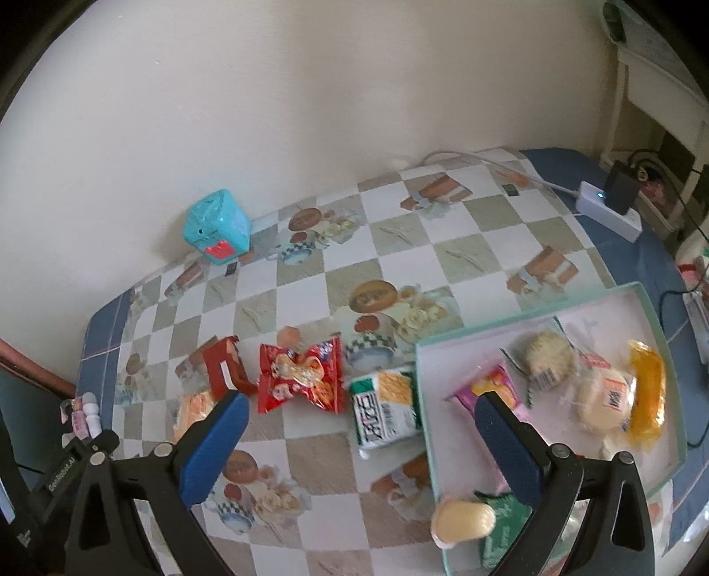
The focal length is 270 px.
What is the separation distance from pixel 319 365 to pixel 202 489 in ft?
0.61

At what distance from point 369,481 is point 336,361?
0.396 ft

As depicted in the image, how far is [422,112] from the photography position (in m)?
0.31

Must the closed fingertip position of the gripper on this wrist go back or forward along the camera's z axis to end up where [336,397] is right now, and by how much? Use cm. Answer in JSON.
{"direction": "forward", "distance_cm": 11.6}

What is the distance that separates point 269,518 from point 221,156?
1.515 feet

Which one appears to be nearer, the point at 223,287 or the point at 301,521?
the point at 301,521

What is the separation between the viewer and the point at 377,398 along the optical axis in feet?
0.73

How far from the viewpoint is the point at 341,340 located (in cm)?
28.5

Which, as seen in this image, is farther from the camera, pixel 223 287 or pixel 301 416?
pixel 223 287

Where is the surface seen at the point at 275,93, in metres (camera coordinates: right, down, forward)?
(-0.108, -0.281, 0.255)

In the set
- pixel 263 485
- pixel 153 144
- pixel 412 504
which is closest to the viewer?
pixel 412 504

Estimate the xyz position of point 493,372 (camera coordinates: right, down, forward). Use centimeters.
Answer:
(11.2, 5.0, 20.5)

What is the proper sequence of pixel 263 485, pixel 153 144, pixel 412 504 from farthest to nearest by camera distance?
1. pixel 153 144
2. pixel 263 485
3. pixel 412 504

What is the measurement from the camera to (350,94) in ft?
0.91

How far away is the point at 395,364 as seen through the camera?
26.0 centimetres

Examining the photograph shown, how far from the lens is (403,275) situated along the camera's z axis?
30.2 cm

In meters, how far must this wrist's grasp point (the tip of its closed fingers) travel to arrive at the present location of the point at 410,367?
0.12

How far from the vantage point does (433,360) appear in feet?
0.82

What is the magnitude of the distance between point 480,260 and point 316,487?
29.7 centimetres

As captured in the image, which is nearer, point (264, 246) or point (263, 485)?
point (263, 485)

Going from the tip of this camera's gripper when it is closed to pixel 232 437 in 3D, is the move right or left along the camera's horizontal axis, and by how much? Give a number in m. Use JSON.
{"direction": "left", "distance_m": 0.048}

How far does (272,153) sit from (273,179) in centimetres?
4.4

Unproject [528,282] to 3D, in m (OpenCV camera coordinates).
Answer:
(0.187, -0.033, 0.260)

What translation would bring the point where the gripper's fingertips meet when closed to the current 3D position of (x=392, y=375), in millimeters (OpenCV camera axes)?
(28, 18, 102)

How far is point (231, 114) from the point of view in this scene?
0.863ft

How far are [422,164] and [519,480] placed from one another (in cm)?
43.0

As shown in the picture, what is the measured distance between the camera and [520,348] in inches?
9.01
